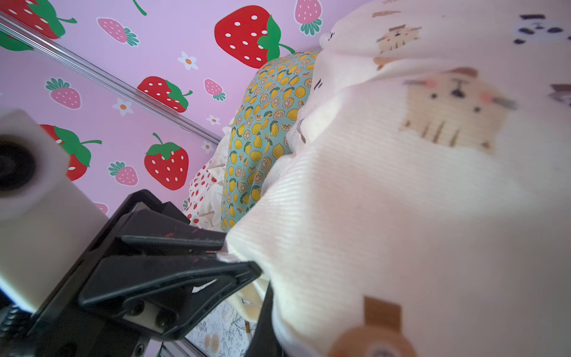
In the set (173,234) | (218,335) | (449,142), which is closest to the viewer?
(449,142)

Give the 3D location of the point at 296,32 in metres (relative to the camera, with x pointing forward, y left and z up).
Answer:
(0.533, -0.040, 0.356)

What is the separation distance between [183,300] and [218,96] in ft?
2.456

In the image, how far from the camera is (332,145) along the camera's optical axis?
0.237ft

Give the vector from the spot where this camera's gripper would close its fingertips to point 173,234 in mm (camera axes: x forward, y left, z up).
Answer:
(13, 59, 21)

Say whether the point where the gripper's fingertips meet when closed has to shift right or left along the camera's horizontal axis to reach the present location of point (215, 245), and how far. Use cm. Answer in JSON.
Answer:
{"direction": "left", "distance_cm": 3.7}

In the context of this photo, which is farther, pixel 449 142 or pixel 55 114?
pixel 55 114

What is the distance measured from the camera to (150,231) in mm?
109

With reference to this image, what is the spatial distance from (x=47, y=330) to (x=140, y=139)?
83.7cm

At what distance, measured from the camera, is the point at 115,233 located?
0.363 ft

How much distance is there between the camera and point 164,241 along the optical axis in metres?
0.106

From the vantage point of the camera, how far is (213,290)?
11.0 cm

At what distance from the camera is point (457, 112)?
0.065m

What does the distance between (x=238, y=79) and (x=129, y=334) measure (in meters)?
0.695

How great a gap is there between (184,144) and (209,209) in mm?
403

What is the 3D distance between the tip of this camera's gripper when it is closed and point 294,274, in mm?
31

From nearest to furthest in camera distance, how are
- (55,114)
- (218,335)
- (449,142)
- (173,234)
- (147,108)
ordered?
(449,142) < (173,234) < (218,335) < (55,114) < (147,108)

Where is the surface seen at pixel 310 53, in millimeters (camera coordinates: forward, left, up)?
(415, -59, 237)

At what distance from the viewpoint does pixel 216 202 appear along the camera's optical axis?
1.978ft

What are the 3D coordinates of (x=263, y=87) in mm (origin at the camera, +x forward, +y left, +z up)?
(440, 42, 180)

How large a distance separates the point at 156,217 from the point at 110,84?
2.846 ft

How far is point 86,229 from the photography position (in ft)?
0.388

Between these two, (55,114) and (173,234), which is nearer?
(173,234)

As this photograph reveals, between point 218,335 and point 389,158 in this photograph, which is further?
point 218,335

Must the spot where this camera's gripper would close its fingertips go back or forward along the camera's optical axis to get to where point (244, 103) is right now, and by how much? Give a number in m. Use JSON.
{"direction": "forward", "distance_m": 0.363}

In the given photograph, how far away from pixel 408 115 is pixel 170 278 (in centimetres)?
11.8

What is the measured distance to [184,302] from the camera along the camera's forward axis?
12.1 cm
